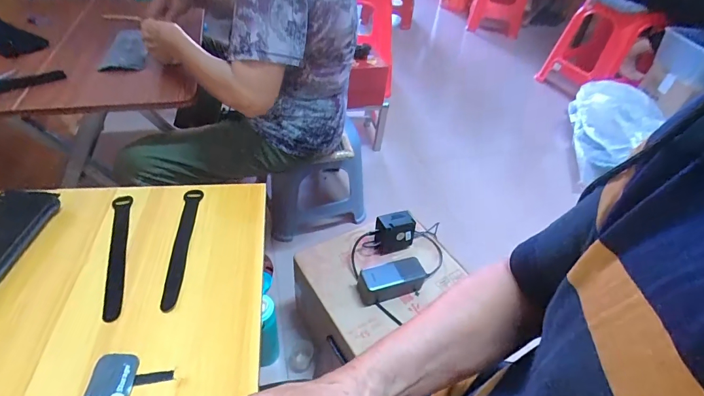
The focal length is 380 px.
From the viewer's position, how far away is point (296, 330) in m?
0.924

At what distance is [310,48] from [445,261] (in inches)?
20.65

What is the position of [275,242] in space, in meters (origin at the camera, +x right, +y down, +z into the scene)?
(-0.226, 0.132, 1.119)

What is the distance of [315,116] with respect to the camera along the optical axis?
821 millimetres

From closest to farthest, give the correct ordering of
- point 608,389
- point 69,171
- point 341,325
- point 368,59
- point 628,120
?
point 608,389 < point 341,325 < point 69,171 < point 368,59 < point 628,120

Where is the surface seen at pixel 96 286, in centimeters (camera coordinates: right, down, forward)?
(-29.7, 10.3, 44.2)

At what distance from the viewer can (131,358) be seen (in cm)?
38.2

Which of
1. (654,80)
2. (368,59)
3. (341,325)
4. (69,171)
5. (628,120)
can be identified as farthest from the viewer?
(654,80)

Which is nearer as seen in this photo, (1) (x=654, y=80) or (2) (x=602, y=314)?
(2) (x=602, y=314)

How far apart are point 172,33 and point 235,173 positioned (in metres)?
0.300

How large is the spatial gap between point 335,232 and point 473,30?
199.8 centimetres

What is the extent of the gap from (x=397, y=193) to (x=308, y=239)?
798mm

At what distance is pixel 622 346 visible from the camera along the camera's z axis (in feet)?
0.658

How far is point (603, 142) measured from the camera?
1442 mm

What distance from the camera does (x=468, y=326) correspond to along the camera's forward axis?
1.100 feet

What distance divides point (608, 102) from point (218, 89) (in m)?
1.513

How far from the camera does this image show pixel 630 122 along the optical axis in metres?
1.412

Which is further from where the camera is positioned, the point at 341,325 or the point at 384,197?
the point at 384,197

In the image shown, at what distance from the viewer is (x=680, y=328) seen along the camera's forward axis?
6.97 inches

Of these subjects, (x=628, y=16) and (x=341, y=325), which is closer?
(x=341, y=325)

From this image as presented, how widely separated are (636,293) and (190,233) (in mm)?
482

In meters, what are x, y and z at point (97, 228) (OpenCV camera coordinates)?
(-0.334, 0.040, 0.500)

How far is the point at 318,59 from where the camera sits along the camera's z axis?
0.748m
